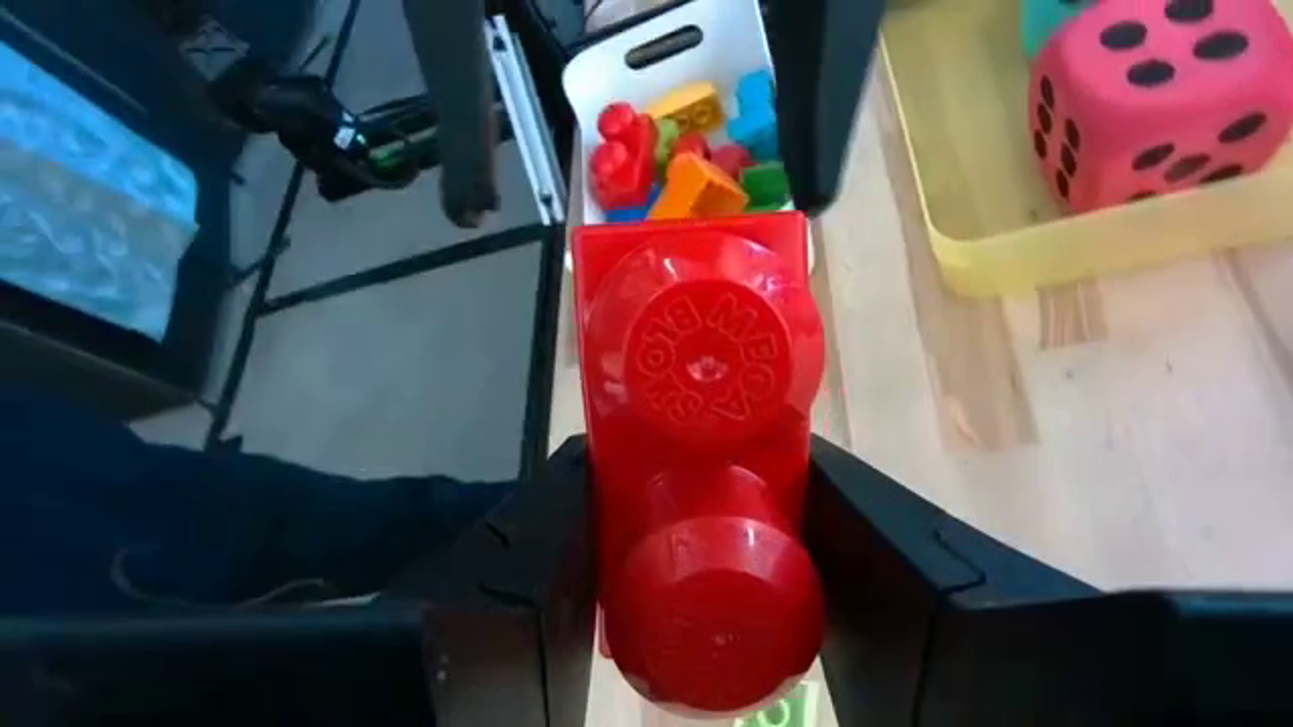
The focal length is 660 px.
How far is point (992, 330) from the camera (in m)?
0.341
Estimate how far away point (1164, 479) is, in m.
0.284
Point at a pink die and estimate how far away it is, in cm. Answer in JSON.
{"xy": [1160, 87], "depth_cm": 27.3}
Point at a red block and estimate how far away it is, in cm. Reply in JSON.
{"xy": [702, 342], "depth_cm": 7.0}
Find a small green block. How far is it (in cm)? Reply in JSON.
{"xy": [764, 182], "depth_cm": 39.1}
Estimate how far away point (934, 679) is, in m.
0.062
